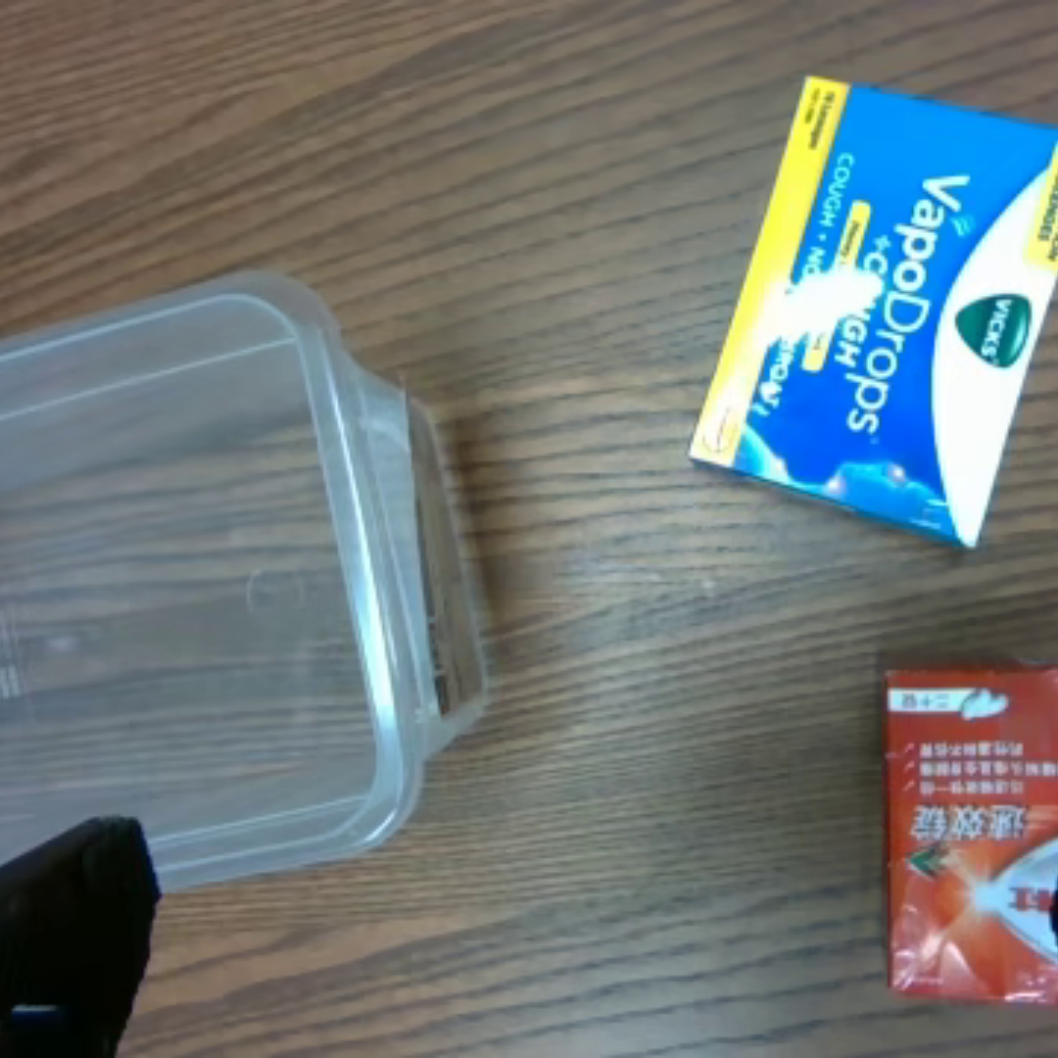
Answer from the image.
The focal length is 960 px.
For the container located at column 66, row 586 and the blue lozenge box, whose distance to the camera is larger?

container

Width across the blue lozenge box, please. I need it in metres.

0.079

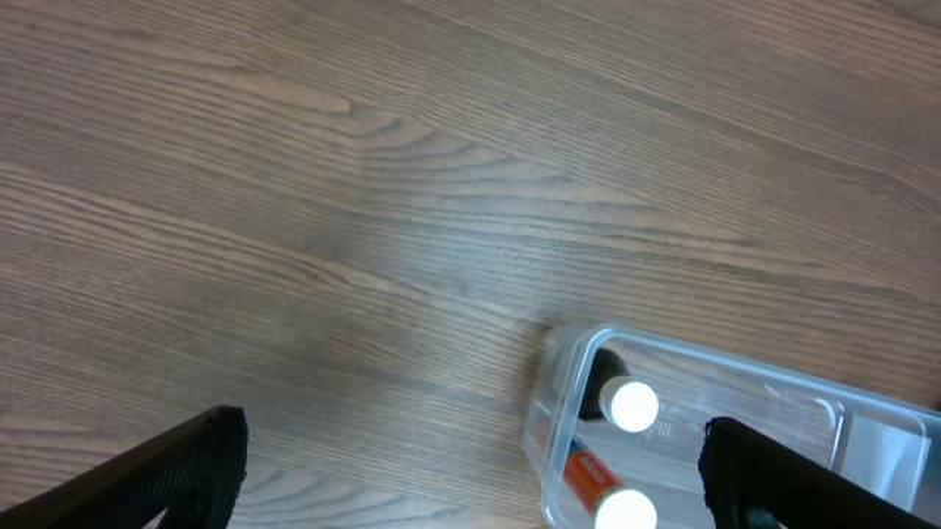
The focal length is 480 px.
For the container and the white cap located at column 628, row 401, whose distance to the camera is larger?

container

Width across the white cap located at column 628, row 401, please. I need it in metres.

0.035

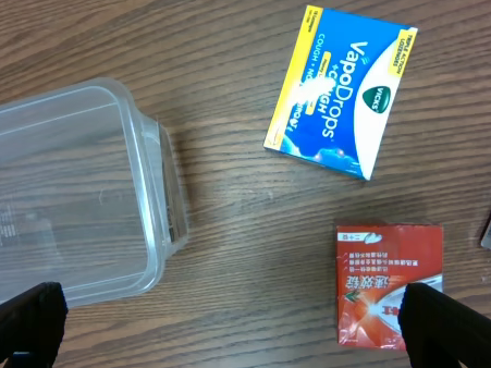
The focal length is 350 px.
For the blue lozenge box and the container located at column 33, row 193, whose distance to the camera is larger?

container

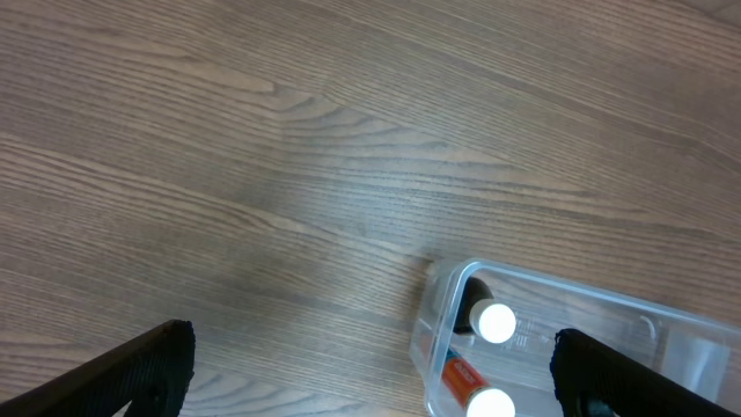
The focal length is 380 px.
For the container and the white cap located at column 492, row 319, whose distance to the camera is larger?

container

